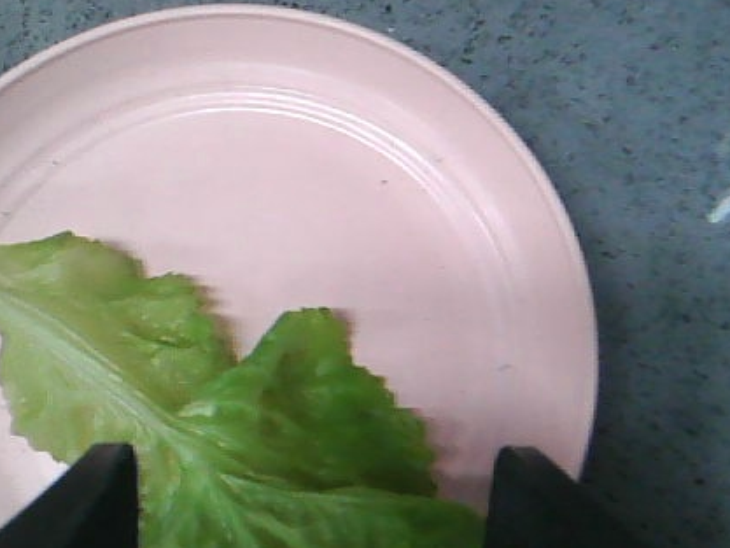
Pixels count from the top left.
How far does the camera sit from the spot at column 440, row 196?
1: 15.1 centimetres
2: 25.7 centimetres
2

Tell me the distance from the viewpoint to the spot at column 494, row 422.
1: 23.9 centimetres
2: 47.0 centimetres
1

Say how far the spot at column 494, row 422 is from the spot at column 667, row 347.
1: 5.9 centimetres
2: 12.9 centimetres
1

Less than 10 centimetres between the lens and the spot at column 667, row 347?
1: No
2: Yes
1

Need depth of the spot at column 56, row 312 from the camera.
1: 23.4 centimetres
2: 13.4 centimetres
3: 7.6 centimetres
4: 41.0 centimetres
1

Judging from the image, how far is the spot at column 613, row 266 from the spot at column 77, row 244?
1: 25.9 centimetres
2: 15.8 centimetres
2

Does the spot at column 613, row 266 lie beyond 40 centimetres of the camera?
1: No
2: Yes
1

